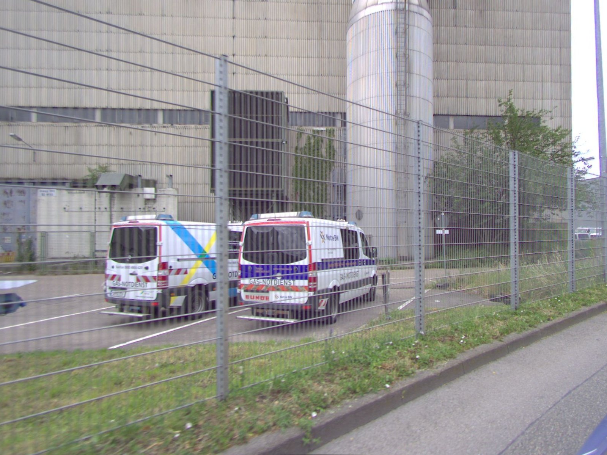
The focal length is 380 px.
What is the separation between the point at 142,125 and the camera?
8.02 feet

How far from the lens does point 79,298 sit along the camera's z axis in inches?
506

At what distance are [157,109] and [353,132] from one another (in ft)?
6.09

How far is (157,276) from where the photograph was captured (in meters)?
8.39

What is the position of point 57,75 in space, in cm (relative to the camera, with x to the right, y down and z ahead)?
(-139, -83, 218)

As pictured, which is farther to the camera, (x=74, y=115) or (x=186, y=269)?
(x=186, y=269)

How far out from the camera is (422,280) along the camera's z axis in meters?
16.9

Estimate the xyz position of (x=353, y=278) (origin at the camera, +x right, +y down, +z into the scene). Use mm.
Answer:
(1315, 1311, 9918)

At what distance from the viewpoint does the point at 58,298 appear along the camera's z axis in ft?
43.1

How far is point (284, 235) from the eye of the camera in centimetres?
313

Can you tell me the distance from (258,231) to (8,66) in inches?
68.7

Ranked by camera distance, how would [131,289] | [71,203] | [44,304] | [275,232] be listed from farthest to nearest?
[71,203] > [44,304] > [131,289] > [275,232]

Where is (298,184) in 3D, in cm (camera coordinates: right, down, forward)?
(-37, -345, 3173)

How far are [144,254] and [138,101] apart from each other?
944 mm

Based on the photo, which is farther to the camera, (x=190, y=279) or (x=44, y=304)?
(x=44, y=304)

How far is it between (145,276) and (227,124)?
22.2ft

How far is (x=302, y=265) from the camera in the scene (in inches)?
310

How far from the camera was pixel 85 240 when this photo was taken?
2246 mm

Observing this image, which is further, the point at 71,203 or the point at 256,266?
the point at 71,203

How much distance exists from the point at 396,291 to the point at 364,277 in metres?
3.38

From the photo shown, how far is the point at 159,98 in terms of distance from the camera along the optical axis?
8.30 ft

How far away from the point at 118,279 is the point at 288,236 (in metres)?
7.34

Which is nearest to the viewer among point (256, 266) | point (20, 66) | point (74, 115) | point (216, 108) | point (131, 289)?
point (20, 66)
